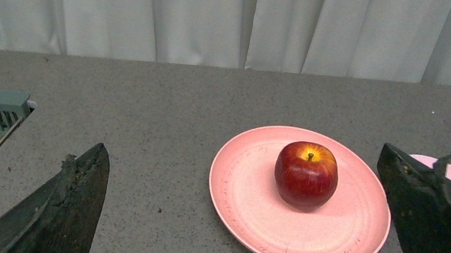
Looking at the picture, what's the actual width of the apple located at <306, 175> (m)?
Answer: 0.073 m
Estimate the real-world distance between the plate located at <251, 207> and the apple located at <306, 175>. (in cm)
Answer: 8.5 cm
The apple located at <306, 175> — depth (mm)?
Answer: 378 mm
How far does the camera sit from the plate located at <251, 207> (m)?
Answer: 0.414 m
